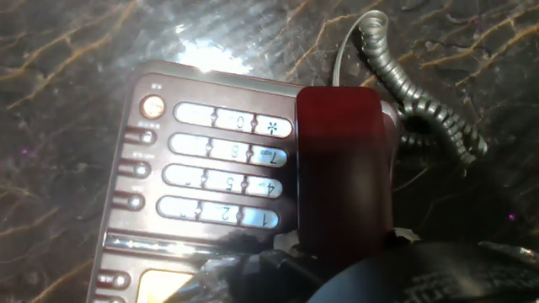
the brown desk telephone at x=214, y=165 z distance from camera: 0.215 m
